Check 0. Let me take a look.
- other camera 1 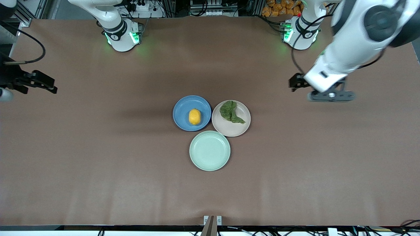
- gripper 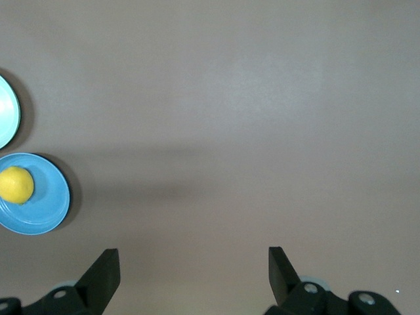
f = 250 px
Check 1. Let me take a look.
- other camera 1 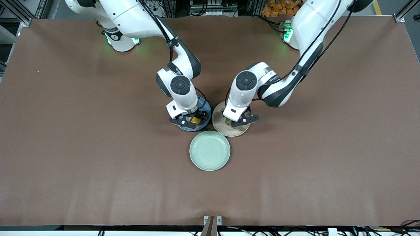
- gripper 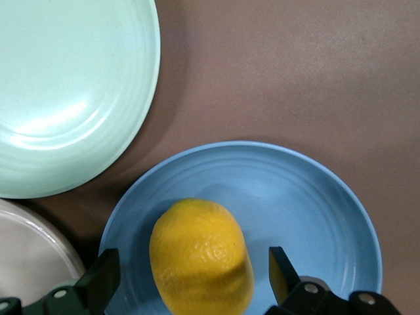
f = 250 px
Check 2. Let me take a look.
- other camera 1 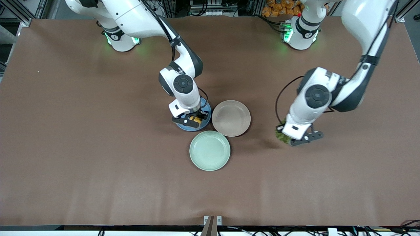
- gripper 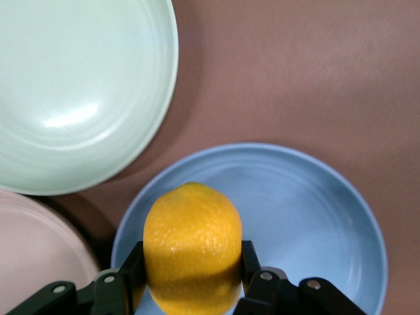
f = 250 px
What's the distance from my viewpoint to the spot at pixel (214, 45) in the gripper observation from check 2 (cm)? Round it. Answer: 18 cm or so.
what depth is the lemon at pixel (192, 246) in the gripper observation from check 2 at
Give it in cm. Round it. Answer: 13 cm from the camera.
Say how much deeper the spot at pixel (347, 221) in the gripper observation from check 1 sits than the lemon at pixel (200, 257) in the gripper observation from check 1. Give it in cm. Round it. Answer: The spot at pixel (347, 221) in the gripper observation from check 1 is 4 cm farther back.
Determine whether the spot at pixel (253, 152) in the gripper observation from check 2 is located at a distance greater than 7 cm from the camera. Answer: yes
